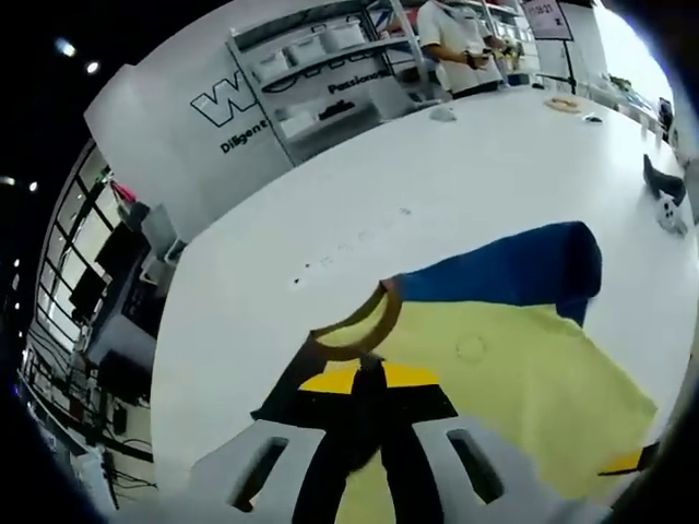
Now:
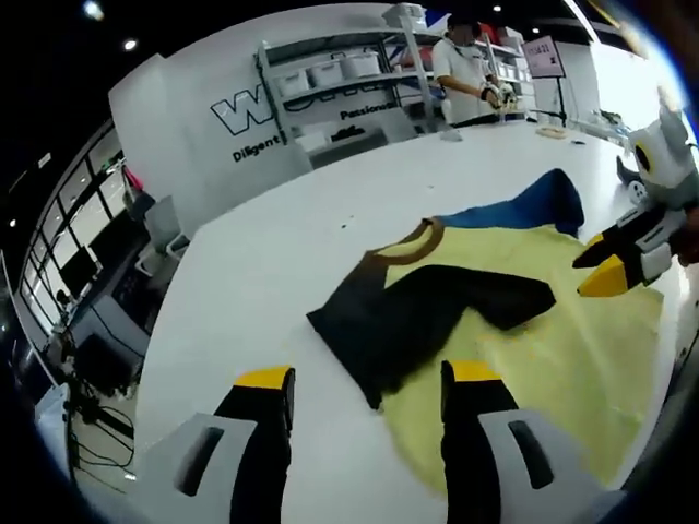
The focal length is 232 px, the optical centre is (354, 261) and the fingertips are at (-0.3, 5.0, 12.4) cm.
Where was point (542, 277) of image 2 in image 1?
[508, 399]
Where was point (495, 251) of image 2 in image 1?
[462, 348]
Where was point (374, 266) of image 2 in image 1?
[314, 358]
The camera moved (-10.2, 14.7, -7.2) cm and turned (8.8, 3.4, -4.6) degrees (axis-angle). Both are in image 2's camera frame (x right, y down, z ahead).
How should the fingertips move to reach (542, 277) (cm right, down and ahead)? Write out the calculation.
Match in image 1: (508, 399)
Lens distortion: too large to triangulate
Depth: about 21.5 cm
Right of the camera: about 22.9 cm
Down from the camera: about 2.0 cm
From the fingertips = (right, down, depth) - fingertips = (22.9, 2.0, 21.5) - (-0.3, 5.0, 12.4) = (23.2, -3.0, 9.1) cm
If I closed now, would that point be between the fingertips? no
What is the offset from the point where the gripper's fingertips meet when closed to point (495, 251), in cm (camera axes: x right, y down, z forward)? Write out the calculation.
Match in image 1: (462, 348)
Lens distortion: too large to triangulate
Depth: about 27.4 cm
Right of the camera: about 19.1 cm
Down from the camera: about -1.4 cm
From the fingertips = (right, down, depth) - fingertips = (19.1, -1.4, 27.4) - (-0.3, 5.0, 12.4) = (19.4, -6.4, 15.0) cm
If I closed now, would that point be between the fingertips? no
